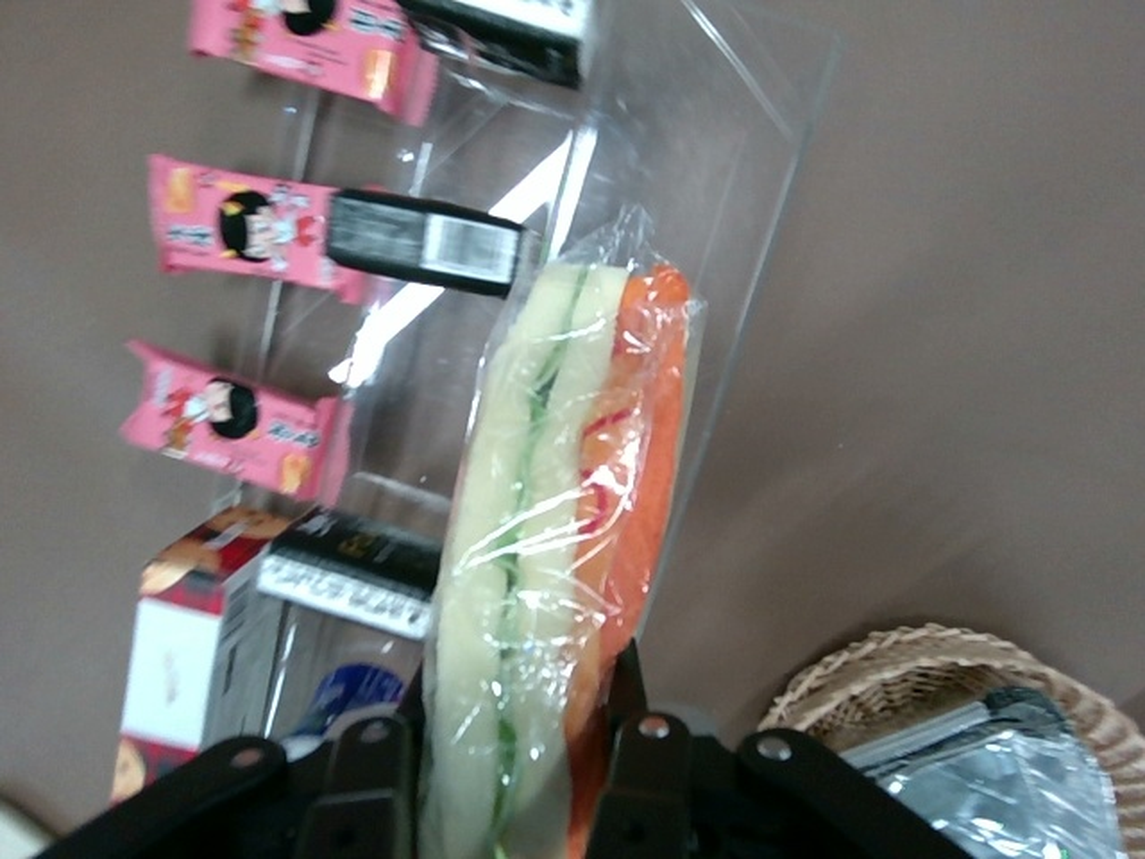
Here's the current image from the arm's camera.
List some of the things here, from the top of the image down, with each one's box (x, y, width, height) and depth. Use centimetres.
1. pink snack packet: [190, 0, 247, 127], 31.4 cm
2. clear plastic container: [240, 0, 599, 537], 37.0 cm
3. pink snack packet: [148, 156, 219, 148], 33.2 cm
4. pink snack packet: [120, 340, 229, 161], 35.2 cm
5. red white cardboard box: [113, 506, 177, 296], 32.8 cm
6. woven wicker basket: [760, 625, 385, 234], 41.8 cm
7. silver plastic package: [844, 689, 281, 170], 37.5 cm

